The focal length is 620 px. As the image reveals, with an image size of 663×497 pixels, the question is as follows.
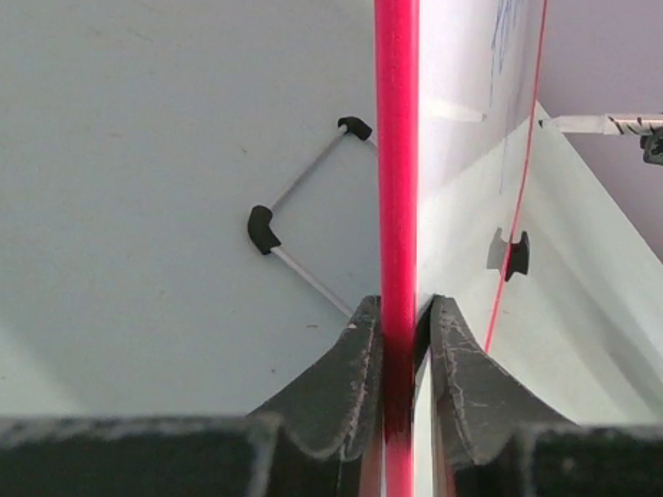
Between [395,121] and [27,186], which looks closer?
[395,121]

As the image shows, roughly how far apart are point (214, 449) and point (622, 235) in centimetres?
72.6

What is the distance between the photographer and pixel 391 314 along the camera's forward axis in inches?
4.57

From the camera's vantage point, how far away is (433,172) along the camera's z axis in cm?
11.5

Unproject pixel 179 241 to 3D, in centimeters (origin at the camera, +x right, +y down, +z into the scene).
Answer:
(-6.7, -0.3, 29.0)

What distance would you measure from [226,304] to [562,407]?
246mm

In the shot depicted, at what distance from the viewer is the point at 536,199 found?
1.859ft

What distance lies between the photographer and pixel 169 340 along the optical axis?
10.22 inches

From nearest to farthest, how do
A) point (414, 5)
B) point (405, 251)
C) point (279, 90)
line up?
point (414, 5) → point (405, 251) → point (279, 90)

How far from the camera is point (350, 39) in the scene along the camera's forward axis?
50.7 centimetres

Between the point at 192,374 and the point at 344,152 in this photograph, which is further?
the point at 344,152

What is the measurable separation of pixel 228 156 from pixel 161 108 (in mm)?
41

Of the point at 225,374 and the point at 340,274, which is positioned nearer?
the point at 225,374

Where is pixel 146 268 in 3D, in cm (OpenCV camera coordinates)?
(-7.6, 0.8, 27.2)

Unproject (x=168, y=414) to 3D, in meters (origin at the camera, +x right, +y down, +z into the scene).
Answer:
(-0.060, 0.062, 0.242)

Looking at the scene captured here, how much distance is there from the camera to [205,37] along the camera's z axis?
1.267 ft

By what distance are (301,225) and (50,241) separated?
130 millimetres

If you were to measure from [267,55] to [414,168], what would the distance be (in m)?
0.343

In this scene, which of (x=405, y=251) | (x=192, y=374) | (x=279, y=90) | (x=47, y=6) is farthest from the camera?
(x=279, y=90)

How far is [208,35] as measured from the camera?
390mm

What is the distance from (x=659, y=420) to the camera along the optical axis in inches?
18.87

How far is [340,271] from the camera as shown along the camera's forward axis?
34.5 cm

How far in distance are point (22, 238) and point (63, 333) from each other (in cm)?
4.0
